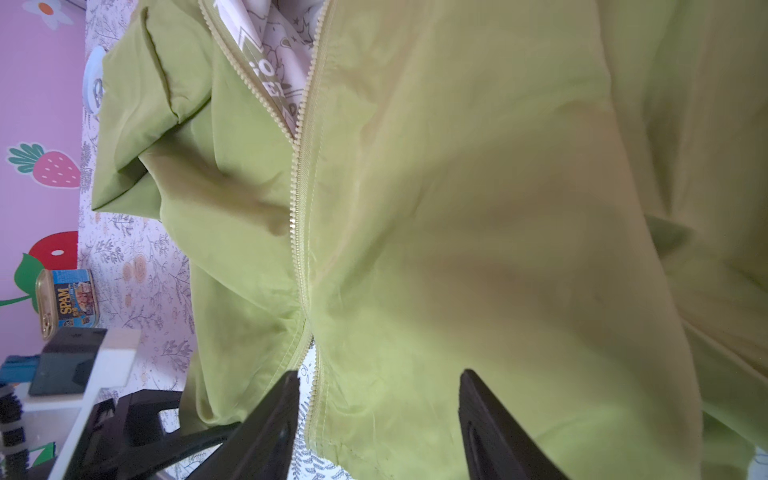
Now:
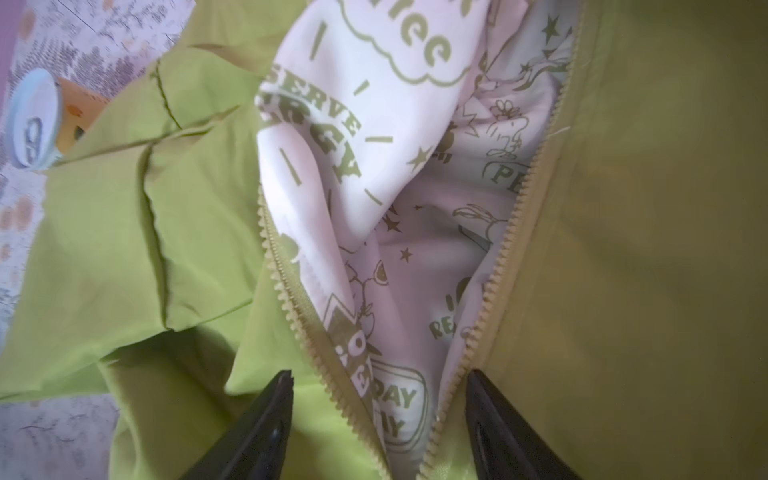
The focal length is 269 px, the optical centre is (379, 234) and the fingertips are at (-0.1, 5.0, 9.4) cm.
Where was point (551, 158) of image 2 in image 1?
out of view
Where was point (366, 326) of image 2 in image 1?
[278, 74]
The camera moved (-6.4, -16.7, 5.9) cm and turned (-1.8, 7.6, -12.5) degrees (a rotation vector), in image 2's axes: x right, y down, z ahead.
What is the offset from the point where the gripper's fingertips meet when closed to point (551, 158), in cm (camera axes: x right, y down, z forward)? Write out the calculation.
Match in image 1: out of view, so can't triangulate
Depth: about 11.3 cm
Right of the camera: about 7.3 cm
Down from the camera: about -3.0 cm
From the fingertips = (right, down, depth) - fingertips = (7.3, -3.0, 11.3) - (-0.1, 5.0, 9.4) = (7.4, -8.0, 1.9) cm
Between the fingers? no
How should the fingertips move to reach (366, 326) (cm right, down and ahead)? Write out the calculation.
Match in image 1: (278, 74)
Lens distortion: small, but non-square pixels can throw off triangulation
Depth: about 11.8 cm
Right of the camera: about -0.6 cm
Down from the camera: about 3.8 cm
From the fingertips = (right, down, depth) - fingertips = (-0.6, 3.8, 11.8) - (-0.1, 5.0, 9.4) = (-0.5, -1.2, 2.4) cm
Between the fingers? no
